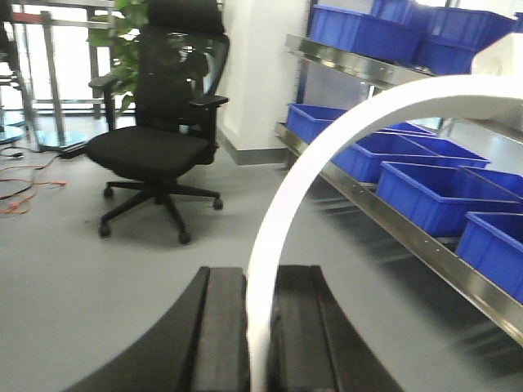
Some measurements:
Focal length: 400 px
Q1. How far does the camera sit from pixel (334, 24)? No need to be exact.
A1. 186 cm or so.

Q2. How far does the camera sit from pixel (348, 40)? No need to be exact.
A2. 180 cm or so.

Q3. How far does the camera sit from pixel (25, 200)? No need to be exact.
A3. 206 cm or so.

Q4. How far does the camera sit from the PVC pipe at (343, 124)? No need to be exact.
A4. 11 cm or so.

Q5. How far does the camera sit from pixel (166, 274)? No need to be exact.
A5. 167 cm or so.

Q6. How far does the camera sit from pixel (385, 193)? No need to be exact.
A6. 166 cm or so.

